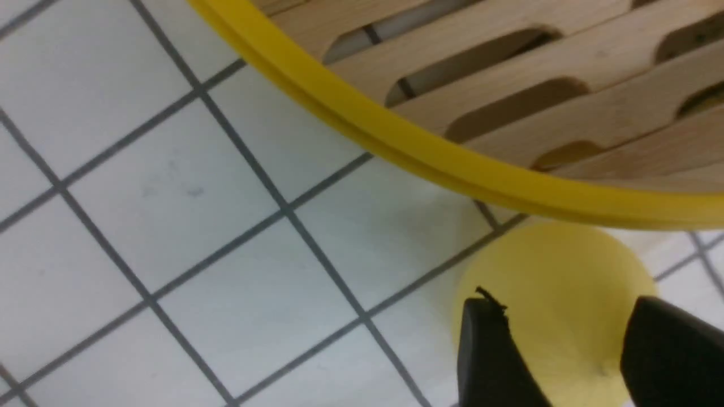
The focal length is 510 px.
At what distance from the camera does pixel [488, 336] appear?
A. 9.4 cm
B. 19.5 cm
A. 9.4 cm
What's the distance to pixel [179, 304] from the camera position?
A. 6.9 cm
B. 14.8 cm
B. 14.8 cm
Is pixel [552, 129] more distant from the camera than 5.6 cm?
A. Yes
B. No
A. Yes
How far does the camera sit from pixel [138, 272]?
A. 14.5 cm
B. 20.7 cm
A. 14.5 cm
